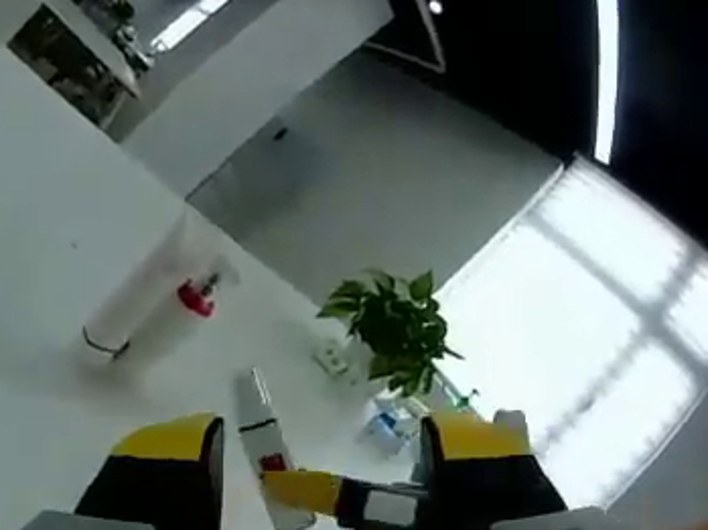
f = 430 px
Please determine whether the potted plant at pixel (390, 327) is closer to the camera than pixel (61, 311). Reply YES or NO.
NO.

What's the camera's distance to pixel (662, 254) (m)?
It's about 2.261 m away.

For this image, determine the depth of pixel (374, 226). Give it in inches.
Roughly 118.7 in.

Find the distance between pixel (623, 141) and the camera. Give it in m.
Approximately 2.372 m.

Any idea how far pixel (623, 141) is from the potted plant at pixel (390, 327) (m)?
Straight line: 2.335 m.

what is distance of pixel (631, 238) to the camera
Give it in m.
The depth is 2.377 m.

